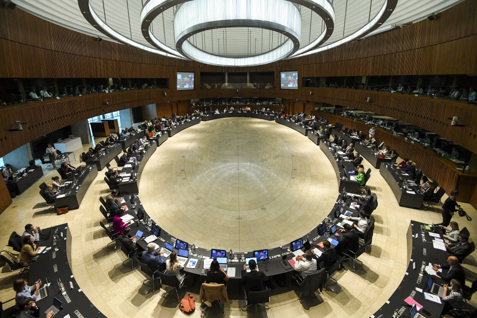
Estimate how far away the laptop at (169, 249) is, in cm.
572.3
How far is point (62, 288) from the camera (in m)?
4.61
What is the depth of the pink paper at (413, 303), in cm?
423.8
